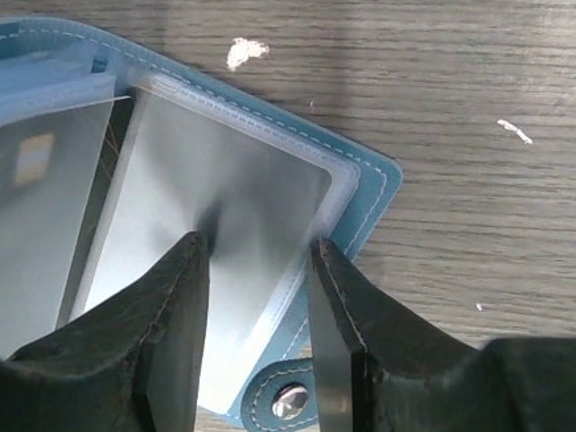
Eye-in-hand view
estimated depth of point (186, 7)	126 mm
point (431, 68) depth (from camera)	128 mm
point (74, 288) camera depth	156 mm
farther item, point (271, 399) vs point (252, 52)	Point (271, 399)
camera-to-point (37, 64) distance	119 mm
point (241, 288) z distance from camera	160 mm
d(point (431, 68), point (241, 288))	77 mm
